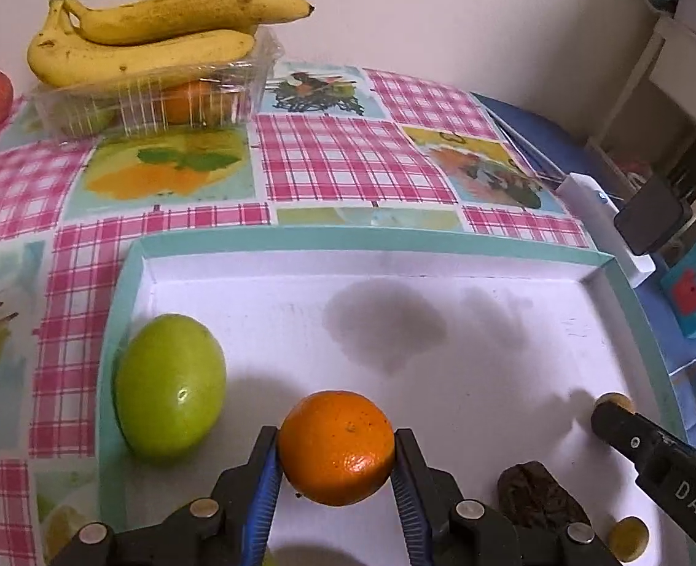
Estimate depth: the checked cloth at x=338, y=158. Round it. Answer: 24 centimetres.
Distance to the point at x=368, y=123 exceeds distance to the point at x=148, y=59 by how much? Round it. Answer: 11 centimetres.
Check: the white tray at x=449, y=275 nearer than 30 centimetres to camera? Answer: Yes.
Seen from the camera, which is farther off, the point at x=37, y=331 or the point at x=381, y=153? Answer: The point at x=381, y=153.
Of the point at x=587, y=550 and the point at x=201, y=199, which one is farther from the camera? Answer: The point at x=201, y=199.
What depth would a depth sensor at the camera report for the point at x=62, y=133? Round it. Answer: 20 centimetres.
